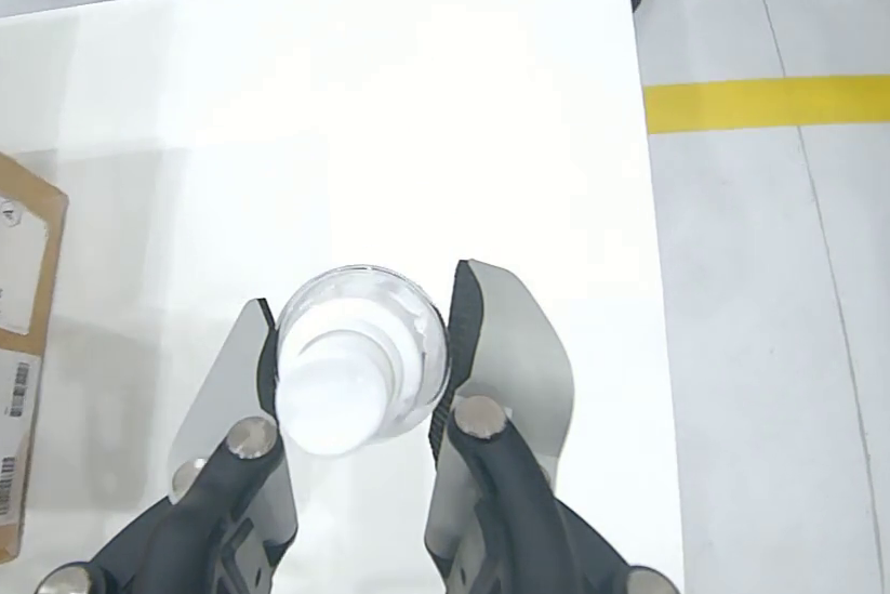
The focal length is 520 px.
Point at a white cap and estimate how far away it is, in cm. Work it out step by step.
Position in the image: (336, 386)
Edge pixels: (280, 425), (390, 362)
Size in pixels = sqrt((390 - 280)^2 + (425 - 362)^2) = 127 px
Real size: about 2.1 cm
Depth = focal length * real size / size in pixels = 520 * 2.1 / 127 = 8.6 cm
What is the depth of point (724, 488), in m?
0.732
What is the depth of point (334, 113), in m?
0.322
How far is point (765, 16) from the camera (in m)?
0.917
